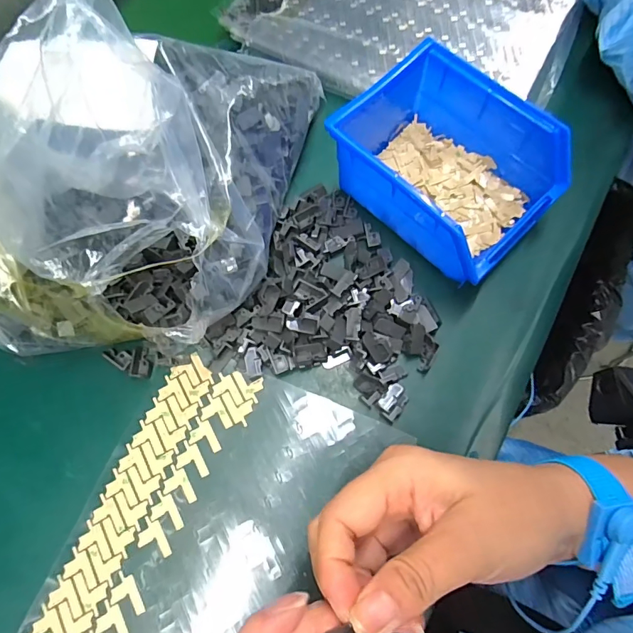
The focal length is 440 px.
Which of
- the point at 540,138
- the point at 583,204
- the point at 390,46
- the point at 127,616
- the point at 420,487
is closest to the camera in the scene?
the point at 420,487

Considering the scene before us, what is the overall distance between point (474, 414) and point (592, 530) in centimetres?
10.3

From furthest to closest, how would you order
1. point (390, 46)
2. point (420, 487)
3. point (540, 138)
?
1. point (390, 46)
2. point (540, 138)
3. point (420, 487)

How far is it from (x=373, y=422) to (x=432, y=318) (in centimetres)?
8.1

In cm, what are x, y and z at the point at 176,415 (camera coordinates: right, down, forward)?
(-9.5, 6.7, 29.6)

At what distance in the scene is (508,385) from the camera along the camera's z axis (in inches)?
11.35

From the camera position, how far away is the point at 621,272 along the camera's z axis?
1.563 feet

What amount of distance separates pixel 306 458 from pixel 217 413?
0.067 metres

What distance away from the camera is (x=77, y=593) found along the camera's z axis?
0.866 feet

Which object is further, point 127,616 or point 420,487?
point 127,616

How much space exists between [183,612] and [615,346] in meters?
1.146

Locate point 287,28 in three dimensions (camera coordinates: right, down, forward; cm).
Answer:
(-2.5, -25.2, 38.1)

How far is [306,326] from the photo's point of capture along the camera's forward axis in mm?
296

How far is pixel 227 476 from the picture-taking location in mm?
283

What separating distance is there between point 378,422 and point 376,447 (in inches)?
0.63

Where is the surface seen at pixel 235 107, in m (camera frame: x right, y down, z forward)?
(-0.054, -0.140, 0.292)

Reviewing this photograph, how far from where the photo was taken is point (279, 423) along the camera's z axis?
0.960 feet

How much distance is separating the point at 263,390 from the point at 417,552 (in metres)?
0.158

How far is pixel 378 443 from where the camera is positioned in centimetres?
28.8

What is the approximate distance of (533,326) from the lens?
0.998 feet

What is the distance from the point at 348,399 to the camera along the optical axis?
0.969 feet

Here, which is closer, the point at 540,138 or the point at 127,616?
the point at 127,616

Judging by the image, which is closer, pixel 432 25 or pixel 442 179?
pixel 442 179
